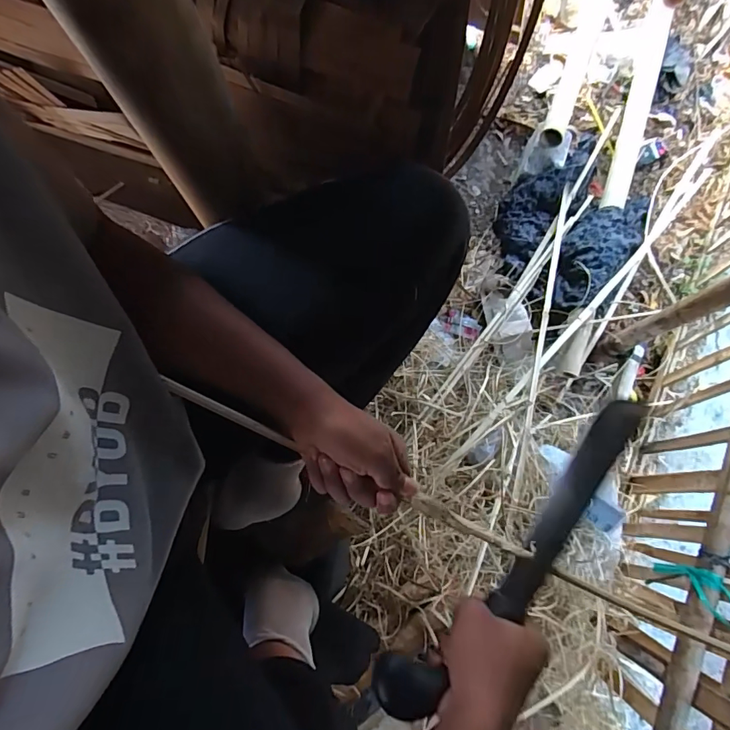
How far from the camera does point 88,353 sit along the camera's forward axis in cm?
33.5

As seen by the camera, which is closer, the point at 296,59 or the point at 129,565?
the point at 129,565

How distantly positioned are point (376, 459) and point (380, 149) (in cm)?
30.6

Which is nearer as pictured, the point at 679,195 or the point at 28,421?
the point at 28,421

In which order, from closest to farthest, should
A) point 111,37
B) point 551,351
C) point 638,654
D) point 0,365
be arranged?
point 0,365, point 111,37, point 638,654, point 551,351

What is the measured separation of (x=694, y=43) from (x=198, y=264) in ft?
6.339

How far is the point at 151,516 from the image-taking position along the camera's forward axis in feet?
1.172

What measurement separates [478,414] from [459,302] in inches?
13.21

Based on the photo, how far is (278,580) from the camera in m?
0.671

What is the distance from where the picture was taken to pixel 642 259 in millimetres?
1265

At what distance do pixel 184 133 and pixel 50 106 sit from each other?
0.256 meters

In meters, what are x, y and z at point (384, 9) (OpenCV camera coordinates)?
(0.017, -0.305, 0.405)

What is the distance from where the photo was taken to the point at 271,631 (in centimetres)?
59.2

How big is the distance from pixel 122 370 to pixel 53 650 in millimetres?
186

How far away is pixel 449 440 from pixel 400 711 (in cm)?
79.8

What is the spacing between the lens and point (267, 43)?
1.446 feet

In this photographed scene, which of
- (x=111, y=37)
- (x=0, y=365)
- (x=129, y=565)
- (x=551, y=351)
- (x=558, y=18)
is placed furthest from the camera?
(x=558, y=18)

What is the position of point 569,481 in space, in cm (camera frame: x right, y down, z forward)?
(20.1, 11.5, 45.1)

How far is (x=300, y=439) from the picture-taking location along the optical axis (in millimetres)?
389

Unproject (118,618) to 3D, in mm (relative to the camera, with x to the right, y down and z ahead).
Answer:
(-156, 161, 291)

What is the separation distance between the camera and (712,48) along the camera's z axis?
1551 millimetres

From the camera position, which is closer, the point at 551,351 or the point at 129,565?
the point at 129,565

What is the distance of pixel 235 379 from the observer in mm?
391
